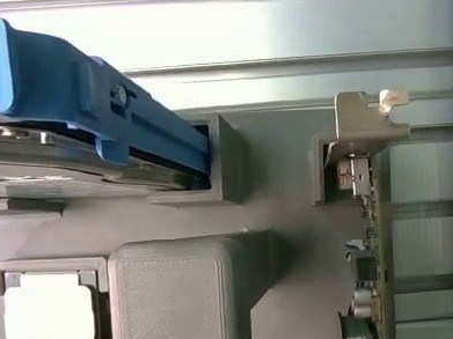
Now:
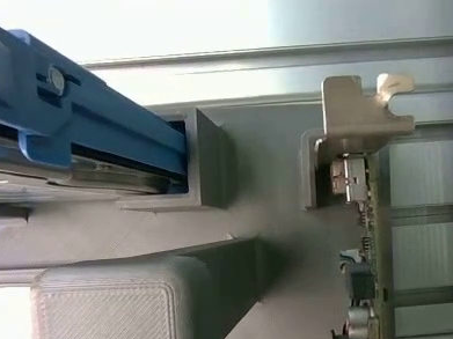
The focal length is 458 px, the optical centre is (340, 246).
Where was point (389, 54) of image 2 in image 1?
[388, 64]
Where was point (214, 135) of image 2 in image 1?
[232, 138]
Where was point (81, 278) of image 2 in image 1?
[150, 251]
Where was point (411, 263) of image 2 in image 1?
[410, 253]
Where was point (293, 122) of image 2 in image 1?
[302, 125]
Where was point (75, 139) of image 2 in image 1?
[132, 142]
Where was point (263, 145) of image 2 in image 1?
[275, 146]
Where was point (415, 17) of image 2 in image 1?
[413, 30]
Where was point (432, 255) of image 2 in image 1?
[429, 246]
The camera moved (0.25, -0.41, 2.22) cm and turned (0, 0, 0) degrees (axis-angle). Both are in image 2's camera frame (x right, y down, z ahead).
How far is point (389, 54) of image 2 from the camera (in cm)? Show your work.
Same point in image 1: (388, 64)
Lens distortion: small
Corrected for the turn = (388, 64) rotated by (0, 0, 0) degrees = (388, 64)
Disparity in y = 64 - 54 = 10 px
Pixels from centre = 64 - 246 = -182 px
Depth = (focal length · move down - pixels from centre · move ahead) / disparity = (458 · (-0.41) - (-182) · 2.22) / 10 = (-187.78 - (-404.04)) / 10 = 216.26 / 10 = 21.6 cm
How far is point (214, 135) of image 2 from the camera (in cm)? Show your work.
Same point in image 1: (232, 138)
Lens distortion: small
Corrected for the turn = (232, 138) rotated by (0, 0, 0) degrees = (232, 138)
Disparity in x = 232 - 214 = 18 px
Pixels from centre = 232 - 340 = -108 px
Depth = (focal length · move right - pixels from centre · move ahead) / disparity = (458 · 0.25 - (-108) · 2.22) / 18 = (114.5 - (-239.76)) / 18 = 354.26 / 18 = 19.7 cm
